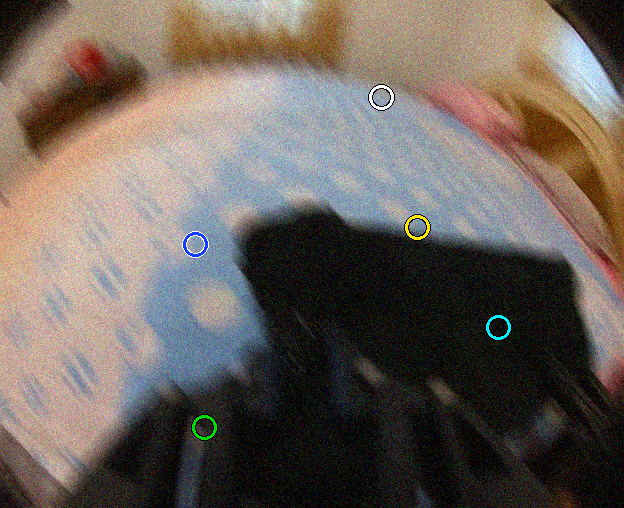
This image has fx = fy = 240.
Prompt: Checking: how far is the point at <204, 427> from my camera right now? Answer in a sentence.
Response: I'd say 49 mm.

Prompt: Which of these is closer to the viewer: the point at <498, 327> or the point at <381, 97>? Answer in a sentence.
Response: The point at <498, 327> is closer to the camera.

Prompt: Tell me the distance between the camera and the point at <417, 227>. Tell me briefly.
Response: Depth: 201 mm.

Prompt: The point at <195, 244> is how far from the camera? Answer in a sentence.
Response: Its depth is about 157 mm.

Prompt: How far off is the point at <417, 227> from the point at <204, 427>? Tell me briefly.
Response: About 215 mm, straight-line.

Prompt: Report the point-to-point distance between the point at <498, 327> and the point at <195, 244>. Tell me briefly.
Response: 212 mm or so.

